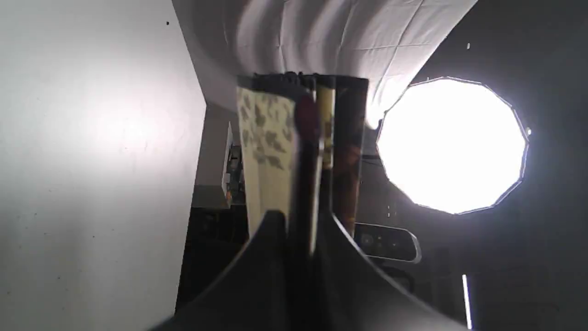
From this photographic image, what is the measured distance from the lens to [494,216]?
4611 millimetres

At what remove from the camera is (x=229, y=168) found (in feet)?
8.96

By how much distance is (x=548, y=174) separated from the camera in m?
4.03

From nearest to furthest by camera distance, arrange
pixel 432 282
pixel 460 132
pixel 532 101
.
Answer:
1. pixel 460 132
2. pixel 532 101
3. pixel 432 282

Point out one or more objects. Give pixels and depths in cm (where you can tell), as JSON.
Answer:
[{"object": "bright studio light", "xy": [452, 145], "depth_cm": 335.0}, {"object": "fan", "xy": [266, 152]}]

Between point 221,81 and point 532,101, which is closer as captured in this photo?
point 221,81

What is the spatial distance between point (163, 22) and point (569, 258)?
4.53 m

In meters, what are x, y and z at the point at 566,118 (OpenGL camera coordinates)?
(2.527, 0.205, -3.798)

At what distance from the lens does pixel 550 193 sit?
402.7 centimetres

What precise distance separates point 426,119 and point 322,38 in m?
1.67

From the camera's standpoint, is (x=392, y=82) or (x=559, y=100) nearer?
(x=392, y=82)

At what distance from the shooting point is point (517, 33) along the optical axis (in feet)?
12.96

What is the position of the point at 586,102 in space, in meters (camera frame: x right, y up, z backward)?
(2.580, 0.339, -3.609)

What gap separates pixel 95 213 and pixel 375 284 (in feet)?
0.96

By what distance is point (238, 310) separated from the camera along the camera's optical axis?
67 mm

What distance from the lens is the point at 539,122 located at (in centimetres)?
404.1

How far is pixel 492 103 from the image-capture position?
10.771ft

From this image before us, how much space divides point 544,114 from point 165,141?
434.9 centimetres
